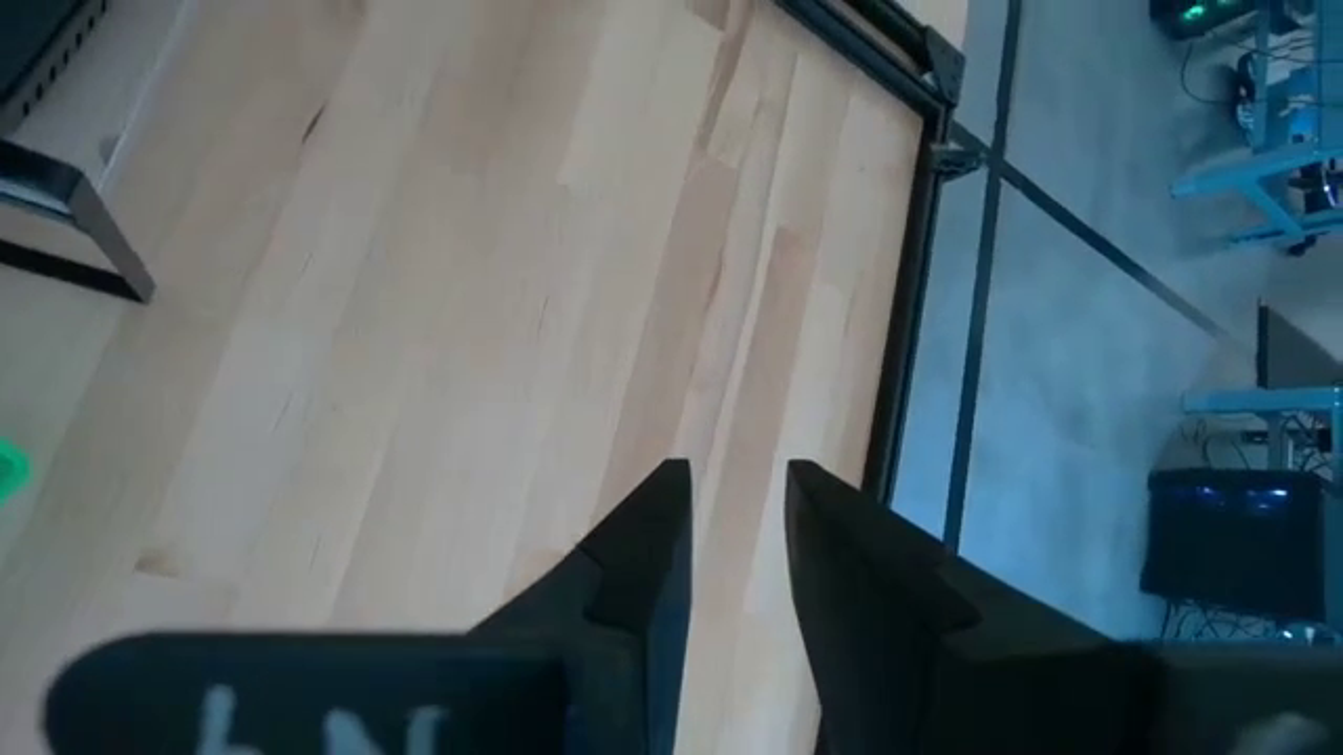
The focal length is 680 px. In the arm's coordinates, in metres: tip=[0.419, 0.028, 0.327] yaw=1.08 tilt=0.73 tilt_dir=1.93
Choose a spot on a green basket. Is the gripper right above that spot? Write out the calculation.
Green basket: at (11, 458)
Spot straight below the gripper: (395, 484)
Offset right in the picture ≈ -0.165 m
Offset up in the picture ≈ 0.010 m
Picture right, in the arm's axes = (cos(yaw), sin(yaw)) = (cos(1.08), sin(1.08)) = (0.471, 0.882)
Picture up, in the arm's axes = (-sin(yaw), cos(yaw)) = (-0.882, 0.471)
Move = offset right * picture right + offset up * picture up = -0.165 * (0.471, 0.882) + 0.010 * (-0.882, 0.471) = (-0.087, -0.141) m
New position = tip + move = (0.419, 0.028) + (-0.087, -0.141) = (0.332, -0.113) m
Length of the move = sqrt((-0.087)^2 + (-0.141)^2) = 0.166 m
Lined up (within 0.02 m)? 0.166 >= 0.02, so no
